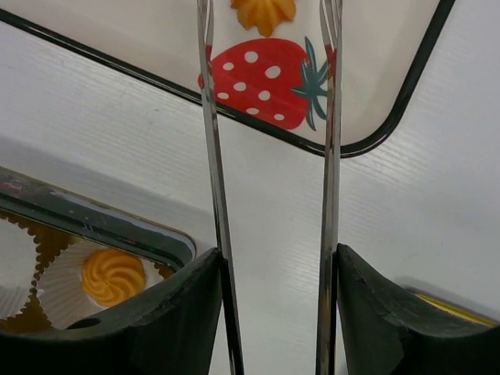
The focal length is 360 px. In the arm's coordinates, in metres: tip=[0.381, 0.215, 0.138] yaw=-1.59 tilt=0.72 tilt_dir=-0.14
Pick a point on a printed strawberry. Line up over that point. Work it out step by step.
Printed strawberry: pixel (268, 78)
Where the gripper would land: (269, 211)
Gap right in the picture ≈ 0.001 m
Gap up in the picture ≈ 0.088 m
Picture right, in the arm's axes = (cos(yaw), sin(yaw)) = (cos(-1.59), sin(-1.59)) = (-0.019, -1.000)
Picture up, in the arm's axes = (-sin(yaw), cos(yaw)) = (1.000, -0.019)
Move = gap right * picture right + gap up * picture up = 0.001 * (-0.019, -1.000) + 0.088 * (1.000, -0.019) = (0.088, -0.003) m
Goal = tip + move = (0.381, 0.215) + (0.088, -0.003) = (0.469, 0.212) m
Length of the move = sqrt(0.088^2 + (-0.003)^2) = 0.088 m
Lined up already (within 0.02 m)? 0.088 >= 0.02, so no
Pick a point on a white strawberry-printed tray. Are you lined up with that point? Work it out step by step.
White strawberry-printed tray: pixel (142, 25)
Where the gripper would land: (269, 211)
Gap right in the picture ≈ -0.075 m
Gap up in the picture ≈ 0.120 m
Picture right, in the arm's axes = (cos(yaw), sin(yaw)) = (cos(-1.59), sin(-1.59)) = (-0.019, -1.000)
Picture up, in the arm's axes = (-sin(yaw), cos(yaw)) = (1.000, -0.019)
Move = gap right * picture right + gap up * picture up = -0.075 * (-0.019, -1.000) + 0.120 * (1.000, -0.019) = (0.121, 0.073) m
Goal = tip + move = (0.381, 0.215) + (0.121, 0.073) = (0.502, 0.288) m
Length of the move = sqrt(0.121^2 + 0.073^2) = 0.141 m
Lined up (within 0.02 m)? 0.141 >= 0.02, so no
